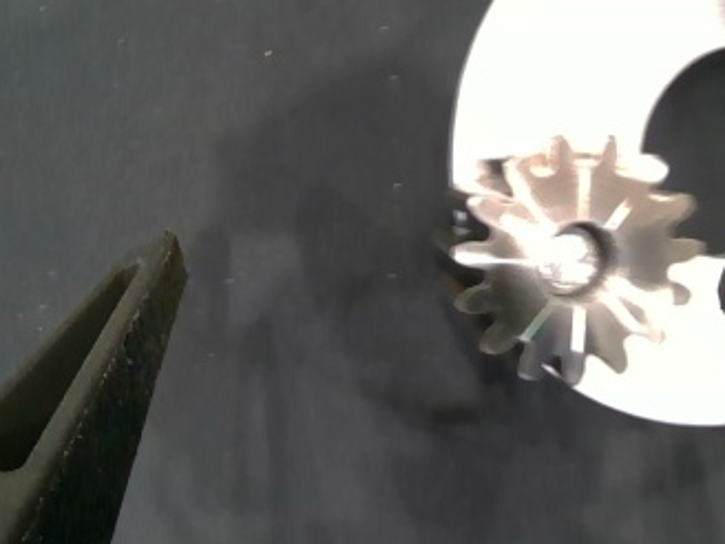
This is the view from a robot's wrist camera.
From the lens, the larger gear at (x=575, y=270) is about 0.15 m away.
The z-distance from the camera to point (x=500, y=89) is 0.16 m.
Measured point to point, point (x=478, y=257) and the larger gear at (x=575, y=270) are 0.02 m apart.
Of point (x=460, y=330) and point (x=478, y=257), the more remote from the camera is point (x=460, y=330).
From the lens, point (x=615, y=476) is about 0.19 m away.
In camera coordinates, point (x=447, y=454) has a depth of 0.19 m.
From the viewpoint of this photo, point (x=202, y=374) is 0.18 m away.
